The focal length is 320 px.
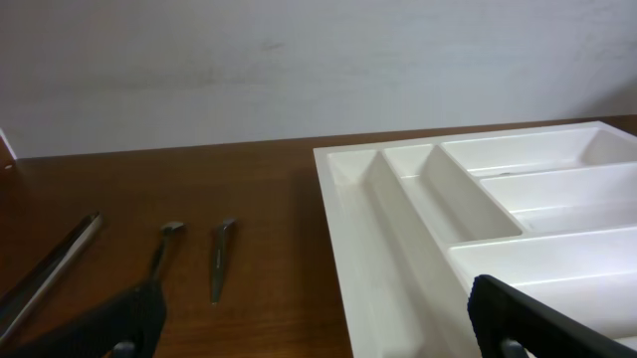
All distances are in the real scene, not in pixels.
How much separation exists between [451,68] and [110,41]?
577mm

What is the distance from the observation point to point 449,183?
0.41 metres

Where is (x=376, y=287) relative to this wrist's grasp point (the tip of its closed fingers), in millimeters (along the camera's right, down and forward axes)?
(56, 70, 215)

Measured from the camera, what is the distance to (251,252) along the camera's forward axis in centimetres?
35.4

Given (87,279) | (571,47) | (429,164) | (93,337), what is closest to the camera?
(93,337)

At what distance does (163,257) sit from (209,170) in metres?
0.20

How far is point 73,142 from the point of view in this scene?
1.947 feet

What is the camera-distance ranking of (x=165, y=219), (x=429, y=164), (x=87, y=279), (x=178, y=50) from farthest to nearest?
(x=178, y=50), (x=429, y=164), (x=165, y=219), (x=87, y=279)

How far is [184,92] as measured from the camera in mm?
565

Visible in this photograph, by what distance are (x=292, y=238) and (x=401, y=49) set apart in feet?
1.26

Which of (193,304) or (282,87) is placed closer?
(193,304)

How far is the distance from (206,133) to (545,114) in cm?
65.4

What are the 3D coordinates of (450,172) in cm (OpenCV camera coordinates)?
(16.6, -0.9, 41.1)

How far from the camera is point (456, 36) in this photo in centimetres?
54.8

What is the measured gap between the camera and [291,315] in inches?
11.07

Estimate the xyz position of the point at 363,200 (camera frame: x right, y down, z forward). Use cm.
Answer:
(5.9, 2.7, 43.5)

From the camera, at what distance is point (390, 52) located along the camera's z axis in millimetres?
554

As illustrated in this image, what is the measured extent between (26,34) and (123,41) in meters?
0.15

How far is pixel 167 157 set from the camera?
0.57 m

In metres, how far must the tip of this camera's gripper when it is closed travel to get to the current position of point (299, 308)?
0.21

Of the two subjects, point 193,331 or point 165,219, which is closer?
point 193,331

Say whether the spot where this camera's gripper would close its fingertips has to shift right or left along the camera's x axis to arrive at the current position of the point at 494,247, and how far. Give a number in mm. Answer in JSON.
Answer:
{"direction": "right", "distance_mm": 149}

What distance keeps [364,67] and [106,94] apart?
1.482ft

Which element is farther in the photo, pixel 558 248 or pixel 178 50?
pixel 178 50

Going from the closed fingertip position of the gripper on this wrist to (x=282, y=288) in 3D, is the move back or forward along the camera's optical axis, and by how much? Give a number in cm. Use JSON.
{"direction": "forward", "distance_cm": 21.3}

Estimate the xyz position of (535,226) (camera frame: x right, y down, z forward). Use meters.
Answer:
(0.244, 0.052, 0.362)

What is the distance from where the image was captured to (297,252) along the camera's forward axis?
35.0cm
